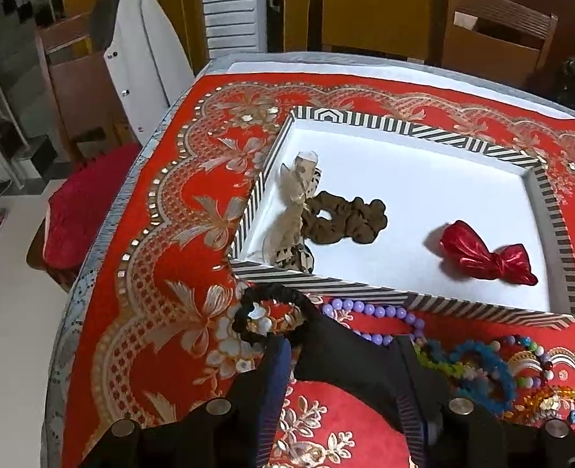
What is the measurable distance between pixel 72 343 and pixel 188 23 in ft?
3.542

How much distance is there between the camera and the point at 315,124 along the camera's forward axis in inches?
15.74

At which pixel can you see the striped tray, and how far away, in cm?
(560, 244), 26.4 cm

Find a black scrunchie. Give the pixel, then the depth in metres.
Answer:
[267,311], 0.272 metres

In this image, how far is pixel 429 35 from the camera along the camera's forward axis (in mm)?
802

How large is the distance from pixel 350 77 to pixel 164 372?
505 mm

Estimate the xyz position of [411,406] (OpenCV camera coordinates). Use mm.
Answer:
(33, 47, 75)

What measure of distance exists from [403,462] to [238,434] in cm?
19.4

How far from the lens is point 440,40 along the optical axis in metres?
0.765

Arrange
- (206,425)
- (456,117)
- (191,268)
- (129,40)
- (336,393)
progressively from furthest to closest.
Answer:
1. (129,40)
2. (456,117)
3. (191,268)
4. (336,393)
5. (206,425)

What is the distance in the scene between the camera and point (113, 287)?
0.957 feet

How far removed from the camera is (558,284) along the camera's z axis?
250mm

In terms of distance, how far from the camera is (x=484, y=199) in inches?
13.06

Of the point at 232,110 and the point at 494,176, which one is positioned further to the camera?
the point at 232,110

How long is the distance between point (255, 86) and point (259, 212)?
0.919 ft

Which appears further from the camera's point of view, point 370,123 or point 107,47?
point 107,47

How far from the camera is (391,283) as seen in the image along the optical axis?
0.278 meters

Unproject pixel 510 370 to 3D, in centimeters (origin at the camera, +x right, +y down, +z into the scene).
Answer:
(18.9, 11.7, 21.5)

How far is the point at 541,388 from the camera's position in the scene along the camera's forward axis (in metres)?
0.203
